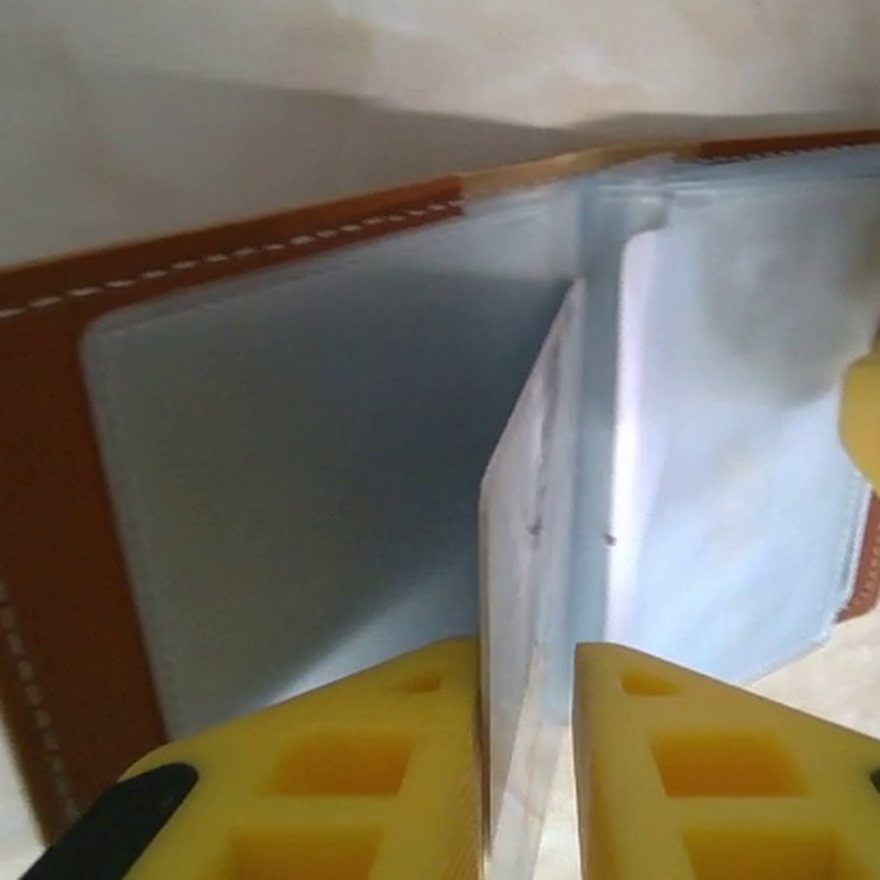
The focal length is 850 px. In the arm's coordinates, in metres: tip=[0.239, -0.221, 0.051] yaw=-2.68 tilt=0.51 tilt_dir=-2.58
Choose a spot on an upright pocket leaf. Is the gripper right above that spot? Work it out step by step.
Upright pocket leaf: at (542, 452)
Where the gripper would land: (421, 531)
Offset right in the picture ≈ 0.017 m
Offset up in the picture ≈ 0.011 m
Picture right, in the arm's axes = (cos(yaw), sin(yaw)) = (cos(-2.68), sin(-2.68)) = (-0.895, -0.445)
Picture up, in the arm's axes = (-sin(yaw), cos(yaw)) = (0.445, -0.895)
Move = offset right × picture right + offset up × picture up = 0.017 × (-0.895, -0.445) + 0.011 × (0.445, -0.895) = (-0.010, -0.017) m
Target = tip + move = (0.239, -0.221) + (-0.010, -0.017) = (0.229, -0.238) m
Distance to move = √((-0.010)² + (-0.017)²) = 0.01972 m
Lined up (within 0.02 m)? 0.01972 < 0.02, so yes
